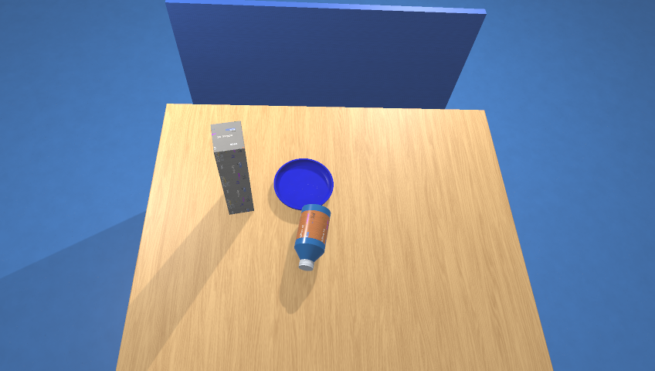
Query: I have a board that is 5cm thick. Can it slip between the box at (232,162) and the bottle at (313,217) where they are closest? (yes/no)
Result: yes
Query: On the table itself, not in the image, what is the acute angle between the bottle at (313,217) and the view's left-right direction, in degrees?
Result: roughly 81°
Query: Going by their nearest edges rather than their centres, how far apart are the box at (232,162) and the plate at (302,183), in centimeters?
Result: roughly 5cm
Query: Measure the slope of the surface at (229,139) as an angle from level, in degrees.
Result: roughly 0°
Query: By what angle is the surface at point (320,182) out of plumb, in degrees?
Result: roughly 90°
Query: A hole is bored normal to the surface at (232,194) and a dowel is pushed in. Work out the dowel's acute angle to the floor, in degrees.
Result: roughly 0°
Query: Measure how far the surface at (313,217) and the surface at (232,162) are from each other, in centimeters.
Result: roughly 21cm
